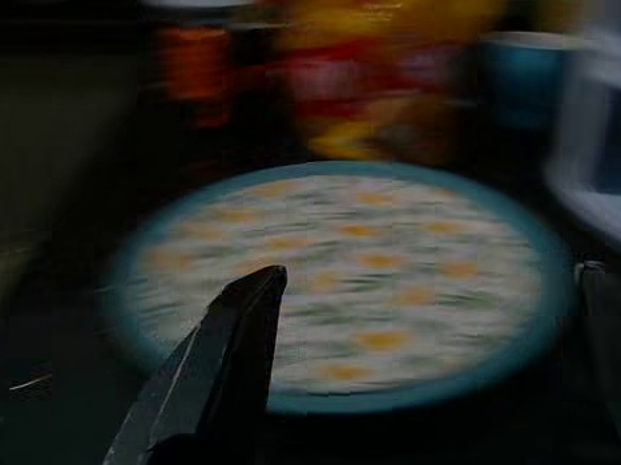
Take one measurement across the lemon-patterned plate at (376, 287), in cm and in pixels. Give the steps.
Physical size ≈ 21.4 cm
Edges: (108, 287), (571, 287)
Apparent size = 571 - 108 = 463 px
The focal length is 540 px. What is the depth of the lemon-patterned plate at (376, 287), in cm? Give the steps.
Depth = focal length × physical size / apparent size = 540 × 21.4 / 463 = 25.0 cm
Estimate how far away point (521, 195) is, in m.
0.36
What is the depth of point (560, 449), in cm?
18.9
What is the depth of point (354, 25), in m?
0.38
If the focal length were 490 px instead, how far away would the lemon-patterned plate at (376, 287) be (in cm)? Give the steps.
Depth = focal length × physical size / apparent size = 490 × 21.4 / 463 = 22.6 cm
